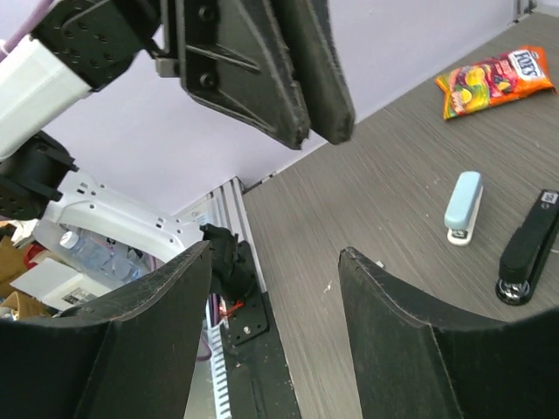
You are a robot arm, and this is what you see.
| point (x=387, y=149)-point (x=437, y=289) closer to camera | Point (x=437, y=289). |
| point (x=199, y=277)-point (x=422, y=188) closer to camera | Point (x=199, y=277). |
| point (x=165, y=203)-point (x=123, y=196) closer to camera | Point (x=123, y=196). |
